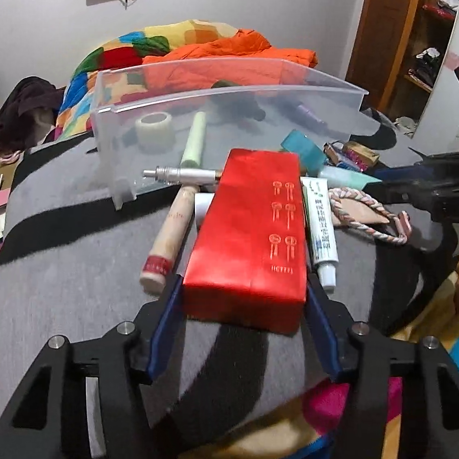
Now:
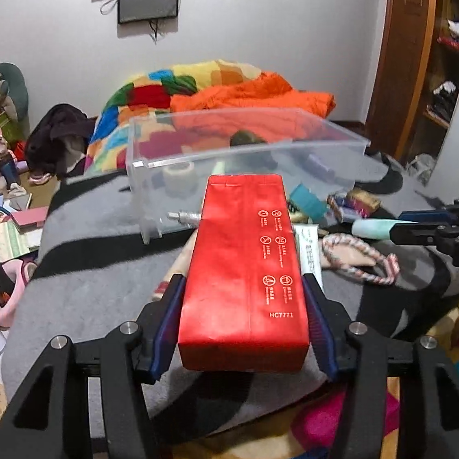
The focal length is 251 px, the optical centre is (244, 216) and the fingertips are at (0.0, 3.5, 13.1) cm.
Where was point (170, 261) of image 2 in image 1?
[150, 228]
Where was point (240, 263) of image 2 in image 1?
[249, 222]
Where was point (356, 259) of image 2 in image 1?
[368, 215]
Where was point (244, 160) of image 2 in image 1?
[228, 111]
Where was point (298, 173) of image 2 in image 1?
[285, 124]
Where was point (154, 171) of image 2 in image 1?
[125, 128]
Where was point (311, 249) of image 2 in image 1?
[321, 204]
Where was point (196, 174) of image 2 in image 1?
[174, 128]
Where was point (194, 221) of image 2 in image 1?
[175, 178]
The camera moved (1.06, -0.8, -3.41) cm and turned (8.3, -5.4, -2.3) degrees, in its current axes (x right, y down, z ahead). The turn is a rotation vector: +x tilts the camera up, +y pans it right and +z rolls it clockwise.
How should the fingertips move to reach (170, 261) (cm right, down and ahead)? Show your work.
Match in image 1: (150, 228)
Lens distortion: small
Without the rotation = (150, 228) rotated by (-8.3, 5.4, 2.3) degrees = (174, 261)
Parallax in x = 174 - 170 = 4 px, too small to triangulate
Depth ≈ 19.8 cm
Right of the camera ≈ -6.1 cm
Down from the camera ≈ 3.7 cm
Offset = (right, down, depth) - fingertips = (-6.1, 3.7, 19.8) - (0.0, 3.5, 13.1) = (-6.1, 0.2, 6.7) cm
Between the fingers? no
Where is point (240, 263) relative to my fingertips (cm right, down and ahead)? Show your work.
Match in image 1: (249, 222)
Lens distortion: small
Without the rotation = (249, 222) rotated by (-8.3, 5.4, 2.3) degrees = (272, 260)
Parallax in x = 272 - 240 = 32 px
Pixels from centre = 272 - 244 = 28 px
Depth = (focal length * move right - pixels from centre * move ahead) / parallax = (251 * 1.06 - 28 * (-3.41)) / 32 = (266.06 - (-95.48)) / 32 = 361.54 / 32 = 11.3 cm
Right of the camera = (x - centre x) * depth / focal length = (240 - 244) * 11.3 / 251 = -0.2 cm
Down from the camera = (y - centre y) * depth / focal length = (263 - 216) * 11.3 / 251 = 2.1 cm
Offset = (right, down, depth) - fingertips = (-0.2, 2.1, 11.3) - (0.0, 3.5, 13.1) = (-0.2, -1.4, -1.8) cm
Between the fingers? maybe
